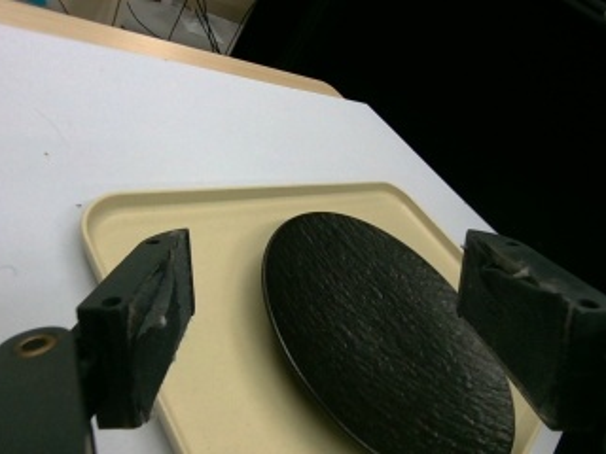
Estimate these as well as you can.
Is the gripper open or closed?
The gripper is open.

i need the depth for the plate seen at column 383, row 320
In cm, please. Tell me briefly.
About 30 cm from the camera.

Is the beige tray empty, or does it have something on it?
It has something on it

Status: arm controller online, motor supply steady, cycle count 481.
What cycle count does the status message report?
The reported cycle count is 481.

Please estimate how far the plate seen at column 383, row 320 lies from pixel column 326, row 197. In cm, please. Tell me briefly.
It comes to 15 cm.

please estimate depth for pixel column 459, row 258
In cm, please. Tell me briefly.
The camera is 46 cm from pixel column 459, row 258.

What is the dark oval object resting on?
A beige tray

